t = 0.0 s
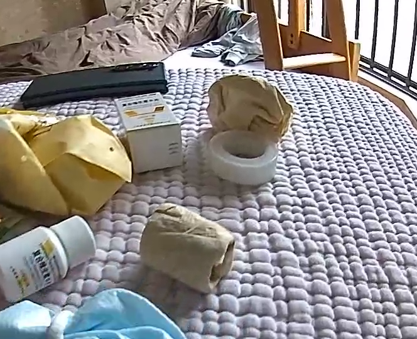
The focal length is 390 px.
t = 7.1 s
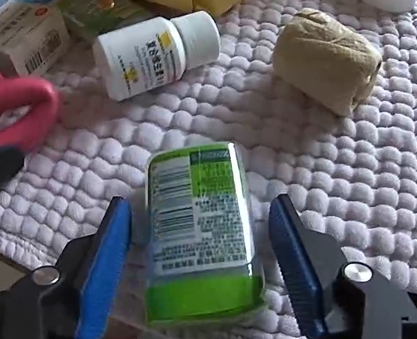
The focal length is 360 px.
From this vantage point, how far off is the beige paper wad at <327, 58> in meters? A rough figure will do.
0.13 m, roughly.
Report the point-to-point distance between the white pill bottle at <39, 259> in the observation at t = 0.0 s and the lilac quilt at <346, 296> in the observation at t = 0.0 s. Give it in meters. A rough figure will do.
Somewhere around 0.16 m.
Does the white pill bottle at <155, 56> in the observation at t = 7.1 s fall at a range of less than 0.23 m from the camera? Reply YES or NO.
YES.
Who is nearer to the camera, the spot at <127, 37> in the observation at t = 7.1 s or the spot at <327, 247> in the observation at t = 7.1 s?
The spot at <327, 247> in the observation at t = 7.1 s is closest.
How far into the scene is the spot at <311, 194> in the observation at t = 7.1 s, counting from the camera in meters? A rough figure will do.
0.13 m, roughly.
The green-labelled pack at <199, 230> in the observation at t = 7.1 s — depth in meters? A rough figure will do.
It's about 0.11 m away.
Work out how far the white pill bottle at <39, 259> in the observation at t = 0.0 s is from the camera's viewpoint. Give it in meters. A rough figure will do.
Close to 0.17 m.
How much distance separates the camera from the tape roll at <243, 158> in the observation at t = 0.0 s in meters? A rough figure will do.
Maybe 0.27 m.
